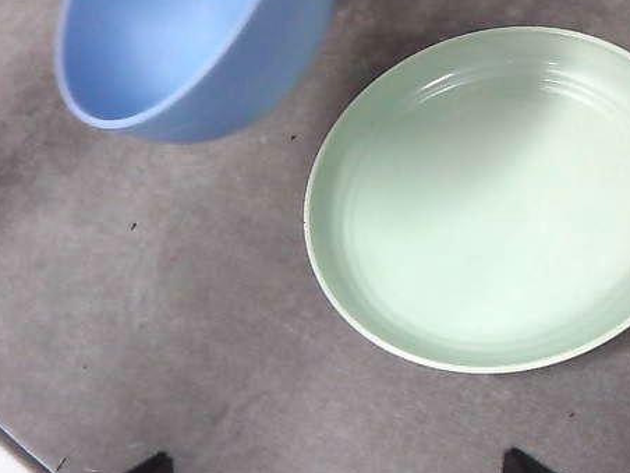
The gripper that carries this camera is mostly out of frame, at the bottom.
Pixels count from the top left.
Q1. Is the fingertip distance to the green plate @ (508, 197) shorter than 5 inches? Return a boolean.
A1. False

Q2. Distance the end effector must still advance to draw even with the blue bowl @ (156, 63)?
A2. ~10.0 inches.

Q3. how about the blue bowl, up or down from the tool axis in the gripper cam?
A3. Up.

Q4. In order to align with the blue bowl, should the arm translate left or right?
A4. Left.

